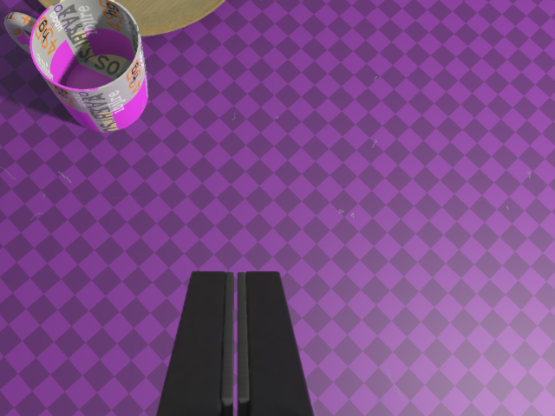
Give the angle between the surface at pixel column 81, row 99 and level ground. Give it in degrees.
89°
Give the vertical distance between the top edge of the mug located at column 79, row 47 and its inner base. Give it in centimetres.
6.8 cm
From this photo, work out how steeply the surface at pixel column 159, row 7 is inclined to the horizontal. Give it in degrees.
1°
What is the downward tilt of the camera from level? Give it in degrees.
74°
